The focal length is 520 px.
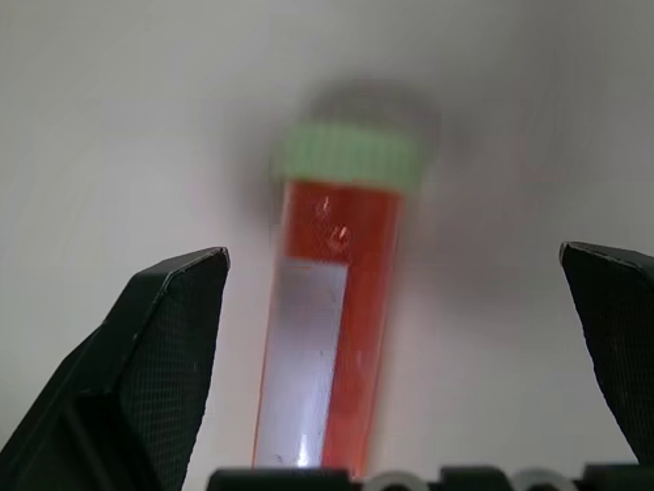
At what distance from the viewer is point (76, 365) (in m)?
0.064

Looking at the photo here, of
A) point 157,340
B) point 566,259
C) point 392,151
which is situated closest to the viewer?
point 157,340

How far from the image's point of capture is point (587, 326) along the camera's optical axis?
9.2cm

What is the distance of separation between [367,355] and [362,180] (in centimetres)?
4.2

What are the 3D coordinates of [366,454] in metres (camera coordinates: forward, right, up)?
(0.137, 0.010, -0.055)

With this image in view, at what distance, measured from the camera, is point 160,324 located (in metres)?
0.072

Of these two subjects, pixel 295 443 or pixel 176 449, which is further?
pixel 295 443

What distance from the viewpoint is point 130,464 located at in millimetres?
66

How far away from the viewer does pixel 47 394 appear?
6.2 cm

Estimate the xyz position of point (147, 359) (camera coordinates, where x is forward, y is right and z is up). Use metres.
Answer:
(0.068, -0.023, -0.015)

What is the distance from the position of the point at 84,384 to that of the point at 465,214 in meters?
0.096

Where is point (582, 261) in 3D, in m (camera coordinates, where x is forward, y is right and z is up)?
(0.093, 0.047, -0.003)

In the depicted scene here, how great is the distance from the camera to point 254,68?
0.443 ft

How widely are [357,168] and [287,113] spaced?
2.8 cm

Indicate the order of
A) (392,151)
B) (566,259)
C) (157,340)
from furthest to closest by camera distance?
(392,151) → (566,259) → (157,340)

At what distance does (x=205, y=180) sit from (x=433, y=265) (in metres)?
0.063

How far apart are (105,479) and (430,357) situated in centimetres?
8.8

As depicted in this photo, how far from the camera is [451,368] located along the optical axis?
0.132 meters

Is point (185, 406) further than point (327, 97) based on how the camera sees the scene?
No

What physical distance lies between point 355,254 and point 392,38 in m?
0.056

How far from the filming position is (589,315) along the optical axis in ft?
0.299

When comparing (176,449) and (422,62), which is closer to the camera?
(176,449)

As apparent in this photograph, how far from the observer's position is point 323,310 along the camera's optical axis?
0.120 meters
